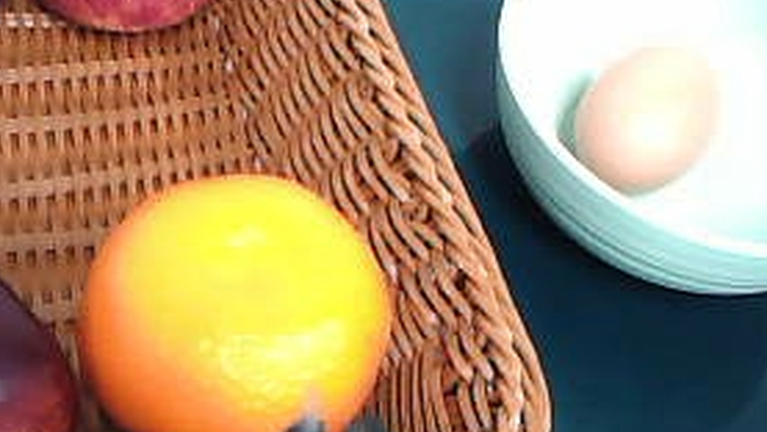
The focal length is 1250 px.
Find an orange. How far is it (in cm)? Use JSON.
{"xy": [233, 317], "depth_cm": 28.7}
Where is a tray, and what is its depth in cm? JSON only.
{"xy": [726, 422], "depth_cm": 37.7}
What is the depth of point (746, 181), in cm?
42.8
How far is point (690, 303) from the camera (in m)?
0.406
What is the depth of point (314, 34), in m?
0.384
